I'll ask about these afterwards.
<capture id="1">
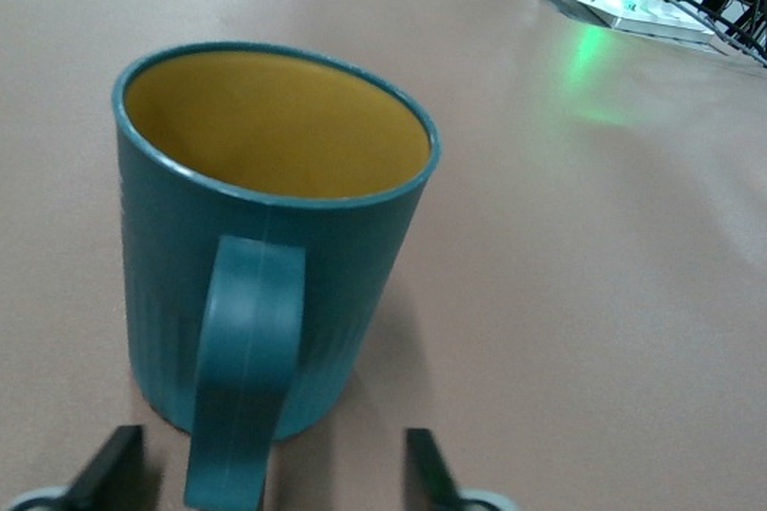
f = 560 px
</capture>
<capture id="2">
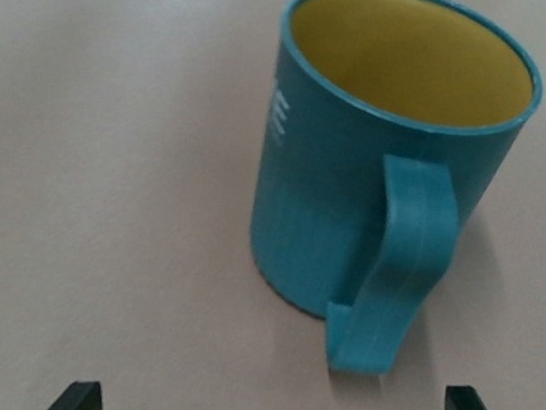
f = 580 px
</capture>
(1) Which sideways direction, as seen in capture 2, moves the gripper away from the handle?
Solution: left
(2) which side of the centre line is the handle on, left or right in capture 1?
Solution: left
